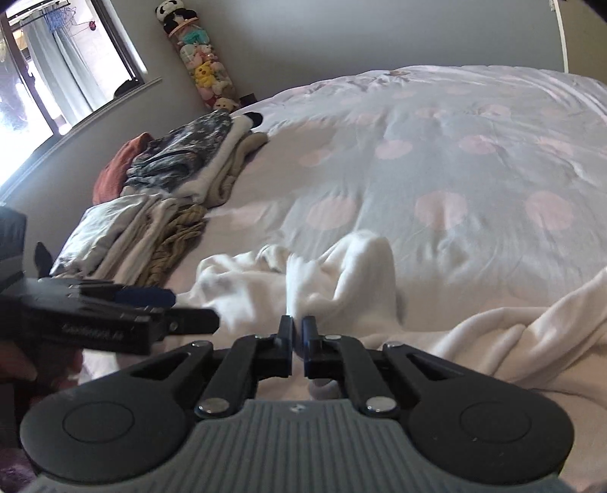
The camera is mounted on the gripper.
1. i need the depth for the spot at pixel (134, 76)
approx. 1.52 metres
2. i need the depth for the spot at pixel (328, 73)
approx. 1.66 metres
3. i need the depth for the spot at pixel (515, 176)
approx. 0.30 metres
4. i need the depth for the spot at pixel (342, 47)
approx. 1.48 metres
